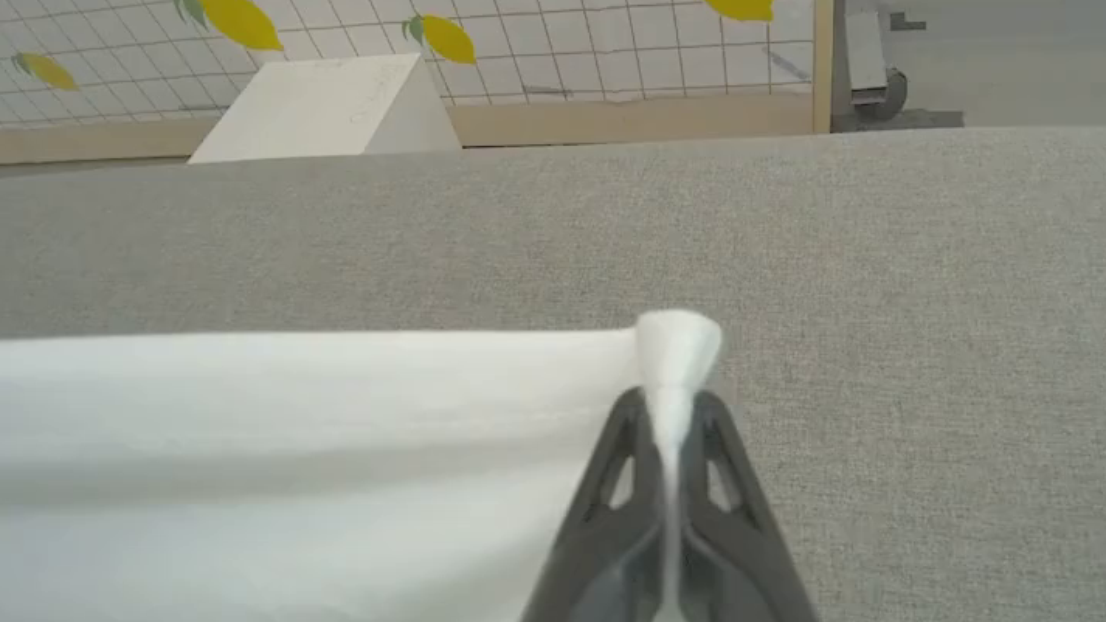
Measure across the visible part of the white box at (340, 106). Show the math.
Real span ≈ 25.4 cm
Edge pixels: (226, 112), (443, 101)
Span in the image = √((443 - 226)² + (112 - 101)²) = 217 px
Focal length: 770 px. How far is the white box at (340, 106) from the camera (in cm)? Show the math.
Distance = focal length · real span / span in the image = 770 · 25.4 / 217 = 90.1 cm
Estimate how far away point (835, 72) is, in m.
0.901
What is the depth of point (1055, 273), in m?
0.292
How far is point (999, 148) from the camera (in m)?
0.359
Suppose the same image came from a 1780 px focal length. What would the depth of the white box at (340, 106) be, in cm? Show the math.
Distance = focal length · real span / span in the image = 1780 · 25.4 / 217 = 208.4 cm
